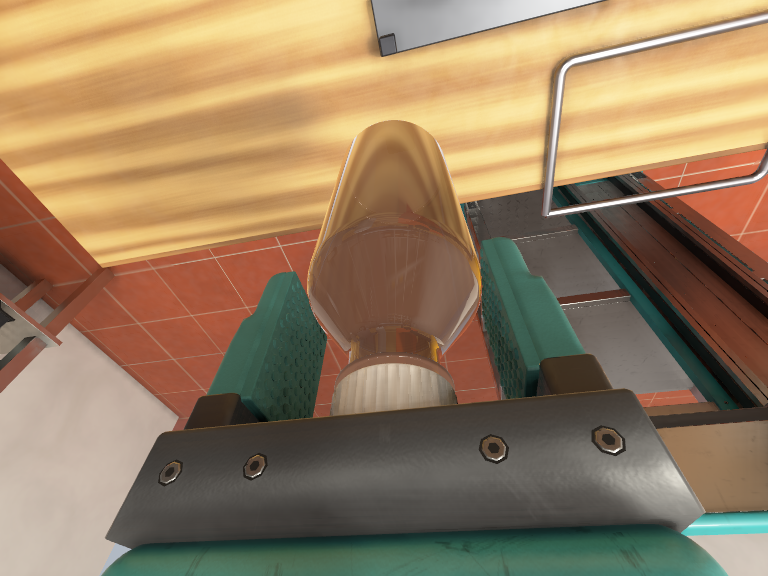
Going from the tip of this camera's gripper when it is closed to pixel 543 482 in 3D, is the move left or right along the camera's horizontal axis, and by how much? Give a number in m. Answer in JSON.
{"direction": "right", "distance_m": 0.020}

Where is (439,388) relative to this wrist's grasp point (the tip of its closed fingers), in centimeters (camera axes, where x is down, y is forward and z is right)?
(2.2, -4.8, 0.9)

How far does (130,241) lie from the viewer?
52.7 cm

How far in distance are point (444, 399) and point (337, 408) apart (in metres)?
0.026

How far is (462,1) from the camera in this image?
326 mm

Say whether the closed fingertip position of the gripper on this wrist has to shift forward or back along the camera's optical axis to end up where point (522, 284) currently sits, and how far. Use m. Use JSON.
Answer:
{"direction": "back", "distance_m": 0.038}

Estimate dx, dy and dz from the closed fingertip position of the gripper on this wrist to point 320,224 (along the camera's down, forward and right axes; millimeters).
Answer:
(-95, 370, -97)

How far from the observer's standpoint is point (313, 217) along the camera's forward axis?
0.494 meters

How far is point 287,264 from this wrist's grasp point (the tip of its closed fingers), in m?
1.416

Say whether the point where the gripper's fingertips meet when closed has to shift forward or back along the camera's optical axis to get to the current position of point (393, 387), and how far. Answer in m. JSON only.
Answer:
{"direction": "back", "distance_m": 0.052}

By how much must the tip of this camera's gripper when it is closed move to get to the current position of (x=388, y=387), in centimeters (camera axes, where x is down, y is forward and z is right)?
(2.0, -5.2, -0.3)

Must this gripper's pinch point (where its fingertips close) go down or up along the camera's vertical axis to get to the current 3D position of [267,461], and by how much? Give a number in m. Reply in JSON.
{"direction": "down", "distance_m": 0.030}

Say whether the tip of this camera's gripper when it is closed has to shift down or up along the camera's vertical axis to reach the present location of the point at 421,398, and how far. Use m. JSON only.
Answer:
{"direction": "down", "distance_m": 0.022}

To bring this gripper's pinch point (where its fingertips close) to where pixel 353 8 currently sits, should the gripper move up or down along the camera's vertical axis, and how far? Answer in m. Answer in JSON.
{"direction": "up", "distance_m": 0.280}

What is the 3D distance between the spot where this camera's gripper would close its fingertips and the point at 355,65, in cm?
34.4

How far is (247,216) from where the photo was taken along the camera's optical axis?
495 mm

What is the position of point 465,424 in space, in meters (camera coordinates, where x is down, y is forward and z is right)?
(0.024, 0.061, 0.015)

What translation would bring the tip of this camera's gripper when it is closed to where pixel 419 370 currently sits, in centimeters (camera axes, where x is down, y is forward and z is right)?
(1.8, -4.7, 0.5)
